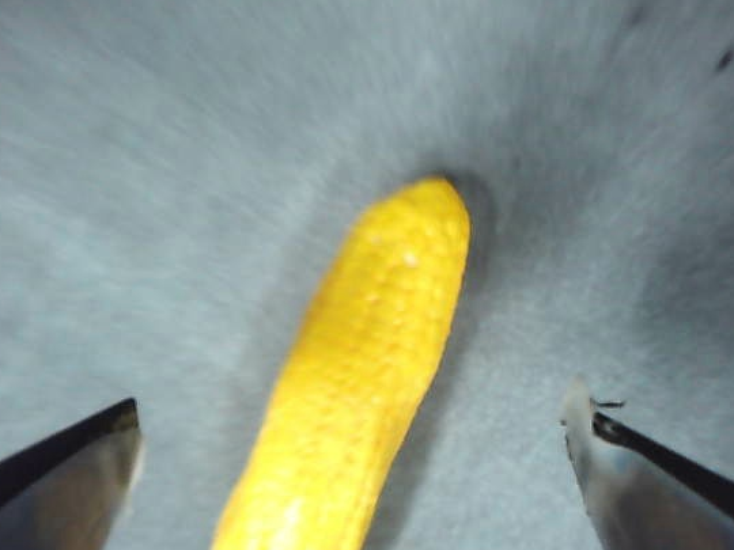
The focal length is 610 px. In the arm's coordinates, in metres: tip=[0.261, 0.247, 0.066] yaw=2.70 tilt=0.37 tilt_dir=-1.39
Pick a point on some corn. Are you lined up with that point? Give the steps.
Corn: pixel (350, 397)
Where the gripper would land: (378, 394)
Error right in the image ≈ -0.007 m
Error up in the image ≈ -0.001 m
Image right, in the arm's axes = (cos(yaw), sin(yaw)) = (cos(2.70), sin(2.70)) = (-0.904, 0.427)
Image up, in the arm's axes = (-sin(yaw), cos(yaw)) = (-0.427, -0.904)
Move = error right × image right + error up × image up = -0.007 × (-0.904, 0.427) + (-0.001) × (-0.427, -0.904) = (0.007, -0.002) m
Goal = tip + move = (0.261, 0.247) + (0.007, -0.002) = (0.268, 0.245) m
Length of the move = √(0.007² + (-0.002)²) = 0.007 m
Lined up (within 0.02 m)? 0.007 < 0.02, so yes
